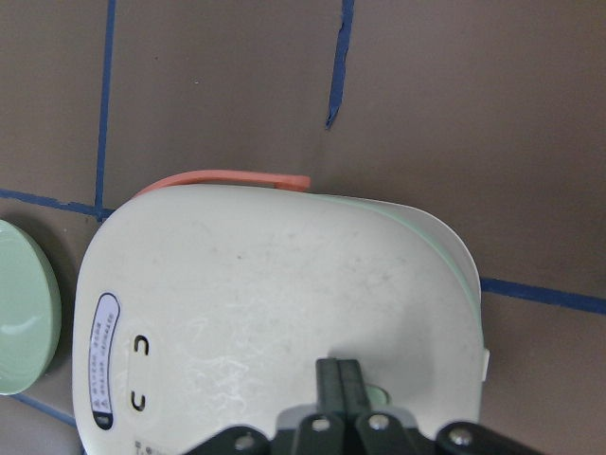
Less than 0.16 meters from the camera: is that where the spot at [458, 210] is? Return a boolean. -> false
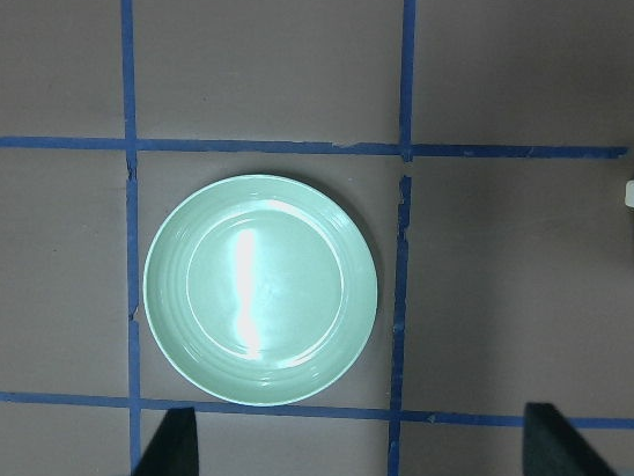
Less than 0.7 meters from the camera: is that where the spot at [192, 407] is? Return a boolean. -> true
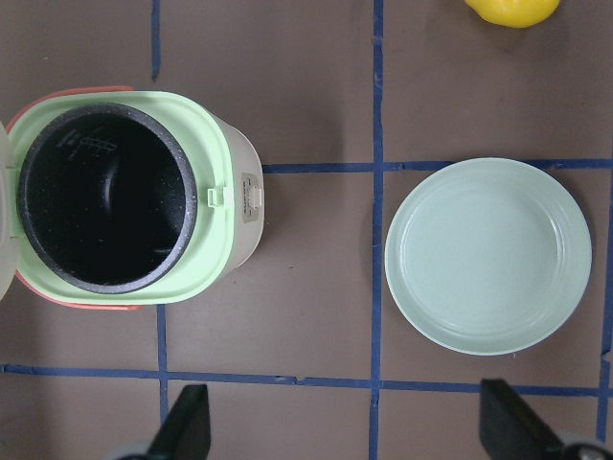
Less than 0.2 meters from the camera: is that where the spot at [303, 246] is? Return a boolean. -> false
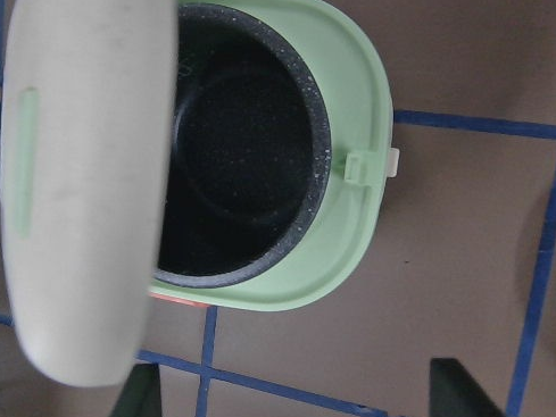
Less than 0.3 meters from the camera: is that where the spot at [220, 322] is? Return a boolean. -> false
